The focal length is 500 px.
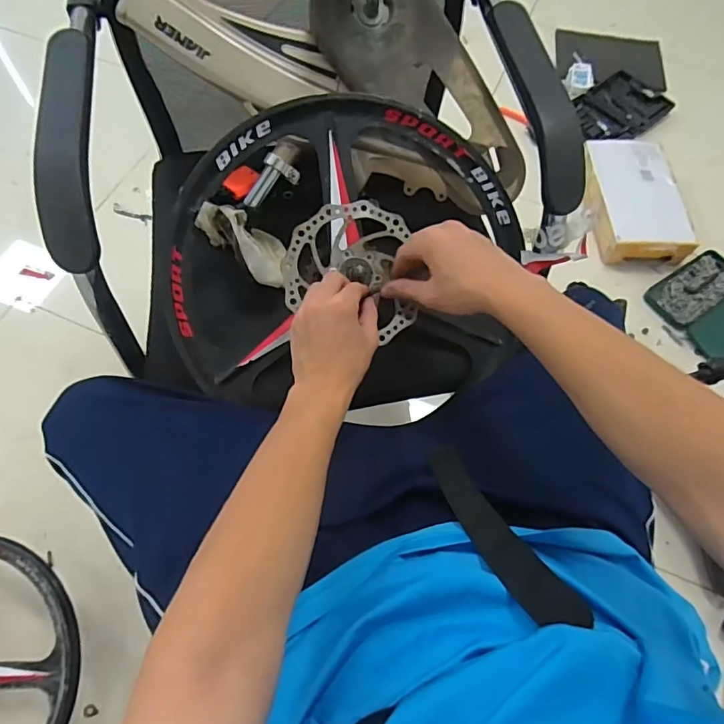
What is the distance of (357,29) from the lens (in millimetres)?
593

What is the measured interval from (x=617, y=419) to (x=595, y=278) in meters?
0.993

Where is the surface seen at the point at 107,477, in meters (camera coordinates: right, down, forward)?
(-0.246, 0.112, 0.487)

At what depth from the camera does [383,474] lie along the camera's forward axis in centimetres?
49.0

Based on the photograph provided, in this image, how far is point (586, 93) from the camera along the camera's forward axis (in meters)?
1.524

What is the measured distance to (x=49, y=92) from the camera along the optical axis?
1.599 ft

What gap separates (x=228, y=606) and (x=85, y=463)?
299 millimetres

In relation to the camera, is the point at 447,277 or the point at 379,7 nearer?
the point at 447,277

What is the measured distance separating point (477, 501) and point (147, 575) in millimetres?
298

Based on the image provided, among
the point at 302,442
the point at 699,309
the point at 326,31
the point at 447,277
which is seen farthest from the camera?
the point at 699,309

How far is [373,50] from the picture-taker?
601 millimetres

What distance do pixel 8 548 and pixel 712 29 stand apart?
254.5cm

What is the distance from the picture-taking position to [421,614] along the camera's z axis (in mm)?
354

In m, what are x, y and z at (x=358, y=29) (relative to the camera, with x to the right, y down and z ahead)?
(-0.004, -0.393, 0.593)

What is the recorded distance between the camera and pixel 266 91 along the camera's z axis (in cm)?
60.8

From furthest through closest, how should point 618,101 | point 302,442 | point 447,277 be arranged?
point 618,101
point 447,277
point 302,442

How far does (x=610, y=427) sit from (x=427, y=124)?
0.409 meters

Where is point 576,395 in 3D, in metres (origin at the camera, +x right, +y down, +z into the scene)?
(0.157, 0.024, 0.367)

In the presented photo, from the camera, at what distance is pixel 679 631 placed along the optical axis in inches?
15.01

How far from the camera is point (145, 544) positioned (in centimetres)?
45.5

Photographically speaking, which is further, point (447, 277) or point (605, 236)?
point (605, 236)

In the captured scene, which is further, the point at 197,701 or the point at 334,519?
the point at 334,519

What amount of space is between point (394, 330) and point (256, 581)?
31.0 cm
